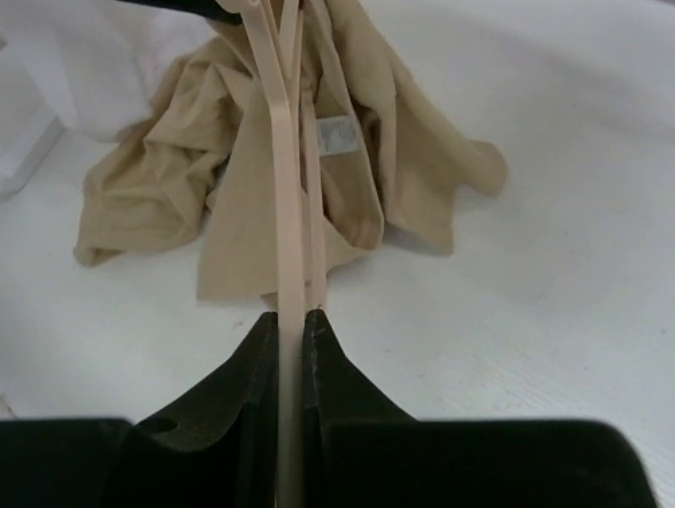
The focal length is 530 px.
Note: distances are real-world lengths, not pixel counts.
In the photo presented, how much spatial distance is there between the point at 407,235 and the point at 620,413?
0.21 metres

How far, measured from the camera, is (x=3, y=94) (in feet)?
2.09

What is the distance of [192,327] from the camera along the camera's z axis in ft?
1.50

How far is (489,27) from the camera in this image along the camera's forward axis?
1.858 feet

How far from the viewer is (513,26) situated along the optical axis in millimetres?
563

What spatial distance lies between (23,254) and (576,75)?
1.892 feet

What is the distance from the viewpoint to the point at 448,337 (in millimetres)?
422

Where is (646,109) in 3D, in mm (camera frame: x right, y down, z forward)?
(282, -132, 493)

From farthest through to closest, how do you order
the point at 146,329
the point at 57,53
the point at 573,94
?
the point at 573,94 > the point at 146,329 > the point at 57,53

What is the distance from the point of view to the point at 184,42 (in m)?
0.61

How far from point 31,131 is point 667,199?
636 millimetres

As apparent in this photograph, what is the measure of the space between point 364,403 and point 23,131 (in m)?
0.63

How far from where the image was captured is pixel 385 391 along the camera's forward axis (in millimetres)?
410

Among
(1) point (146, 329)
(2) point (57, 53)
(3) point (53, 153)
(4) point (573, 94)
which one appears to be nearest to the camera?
(2) point (57, 53)

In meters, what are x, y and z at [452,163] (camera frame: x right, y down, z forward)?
(0.097, -0.077, 0.453)

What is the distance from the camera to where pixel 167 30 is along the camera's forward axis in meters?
0.63

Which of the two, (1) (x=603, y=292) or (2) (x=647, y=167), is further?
(2) (x=647, y=167)

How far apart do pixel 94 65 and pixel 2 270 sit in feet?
0.78

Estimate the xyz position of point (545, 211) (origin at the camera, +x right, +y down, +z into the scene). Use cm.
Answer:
(17.8, -3.6, 46.0)

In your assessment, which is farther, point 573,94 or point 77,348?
point 573,94

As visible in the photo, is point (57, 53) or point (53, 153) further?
point (53, 153)

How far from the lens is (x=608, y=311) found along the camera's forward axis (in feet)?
1.36

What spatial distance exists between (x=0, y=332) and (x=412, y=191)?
40.3cm
